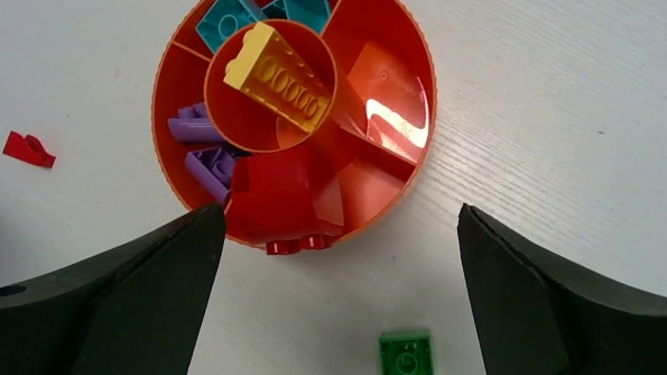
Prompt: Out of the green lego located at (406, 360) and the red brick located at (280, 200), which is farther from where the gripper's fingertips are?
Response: green lego

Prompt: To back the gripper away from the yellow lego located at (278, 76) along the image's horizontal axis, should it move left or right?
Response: right

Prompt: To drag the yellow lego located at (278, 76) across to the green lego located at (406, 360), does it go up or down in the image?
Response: down

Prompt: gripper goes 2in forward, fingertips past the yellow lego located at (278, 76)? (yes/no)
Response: no

